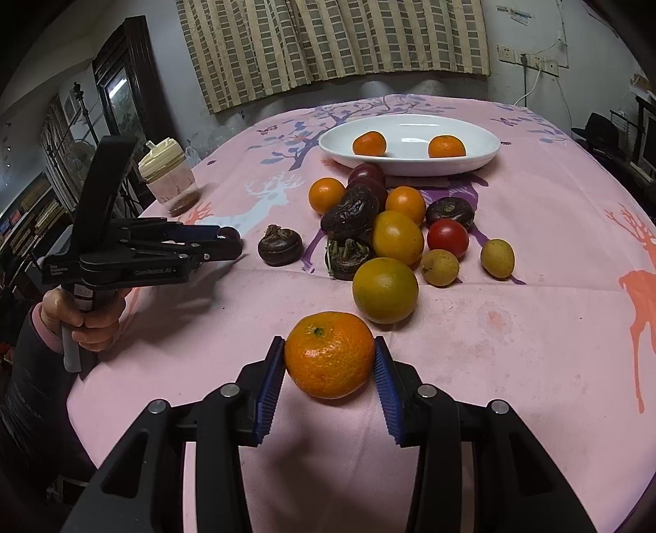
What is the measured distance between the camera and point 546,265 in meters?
0.143

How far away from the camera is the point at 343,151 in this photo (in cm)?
33.5

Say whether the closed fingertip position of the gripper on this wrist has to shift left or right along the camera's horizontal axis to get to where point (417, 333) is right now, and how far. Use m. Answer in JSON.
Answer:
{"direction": "right", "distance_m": 0.050}

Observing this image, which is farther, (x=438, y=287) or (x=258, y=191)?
(x=258, y=191)

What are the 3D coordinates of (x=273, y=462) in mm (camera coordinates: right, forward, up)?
(-28, 102, -93)

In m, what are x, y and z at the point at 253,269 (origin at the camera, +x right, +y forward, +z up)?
(-0.066, 0.211, 0.008)

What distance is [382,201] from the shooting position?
0.662 ft

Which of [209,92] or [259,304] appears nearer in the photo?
[259,304]

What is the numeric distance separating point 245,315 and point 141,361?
110mm

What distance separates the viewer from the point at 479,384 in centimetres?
10.7

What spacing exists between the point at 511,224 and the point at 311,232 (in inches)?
7.42

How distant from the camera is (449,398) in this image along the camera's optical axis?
2.73 inches

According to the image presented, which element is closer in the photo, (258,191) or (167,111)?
(258,191)

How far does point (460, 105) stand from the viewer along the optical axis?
495mm

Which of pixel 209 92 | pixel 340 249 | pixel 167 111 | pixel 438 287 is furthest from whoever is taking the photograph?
pixel 167 111

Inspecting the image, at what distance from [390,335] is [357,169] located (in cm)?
17.0

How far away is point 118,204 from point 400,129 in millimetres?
2313

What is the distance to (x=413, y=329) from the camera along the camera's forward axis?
141mm

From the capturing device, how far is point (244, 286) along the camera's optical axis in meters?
0.199

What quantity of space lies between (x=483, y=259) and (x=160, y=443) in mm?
196

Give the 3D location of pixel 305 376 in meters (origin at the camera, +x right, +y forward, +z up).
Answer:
(-0.011, 0.108, -0.044)

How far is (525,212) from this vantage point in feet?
0.611

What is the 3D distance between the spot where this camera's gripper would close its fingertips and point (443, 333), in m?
0.066

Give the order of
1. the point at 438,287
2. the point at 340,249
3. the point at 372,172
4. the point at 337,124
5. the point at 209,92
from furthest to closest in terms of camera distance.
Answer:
the point at 209,92 > the point at 337,124 > the point at 372,172 > the point at 340,249 > the point at 438,287

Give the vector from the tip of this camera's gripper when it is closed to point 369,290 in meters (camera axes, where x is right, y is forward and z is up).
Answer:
(0.020, 0.004, 0.031)

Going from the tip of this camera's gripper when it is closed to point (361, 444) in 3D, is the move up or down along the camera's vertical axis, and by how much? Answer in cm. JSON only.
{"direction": "down", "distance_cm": 4.3}

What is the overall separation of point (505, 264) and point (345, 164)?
0.207 meters
